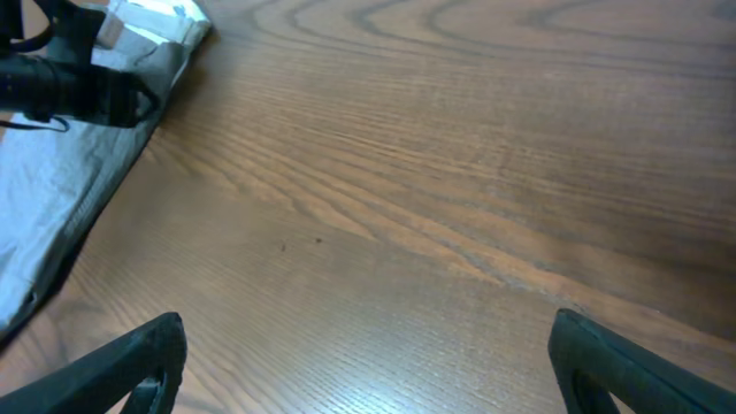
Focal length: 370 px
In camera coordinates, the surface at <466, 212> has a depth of twelve inches.
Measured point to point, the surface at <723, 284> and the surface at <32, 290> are twenty-seven inches apart.
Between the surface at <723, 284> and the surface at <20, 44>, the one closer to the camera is the surface at <723, 284>.
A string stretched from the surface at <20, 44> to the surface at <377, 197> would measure fifteen inches.
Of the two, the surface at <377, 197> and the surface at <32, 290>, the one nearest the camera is the surface at <377, 197>.
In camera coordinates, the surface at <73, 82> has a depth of fifteen inches.
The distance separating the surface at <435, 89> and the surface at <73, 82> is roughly fifteen inches.
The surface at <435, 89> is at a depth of fourteen inches.
